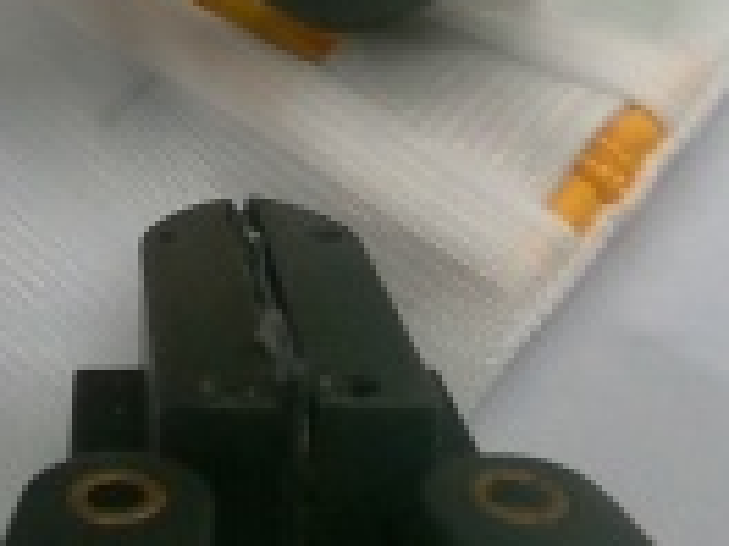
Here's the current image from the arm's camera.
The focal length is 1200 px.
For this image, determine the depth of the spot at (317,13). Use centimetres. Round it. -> approx. 11 cm
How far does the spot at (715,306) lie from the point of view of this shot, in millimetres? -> approx. 109 mm
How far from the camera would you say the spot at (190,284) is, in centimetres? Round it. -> approx. 8 cm
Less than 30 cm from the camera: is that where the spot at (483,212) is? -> yes
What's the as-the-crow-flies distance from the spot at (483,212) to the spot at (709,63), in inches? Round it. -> approx. 1 in
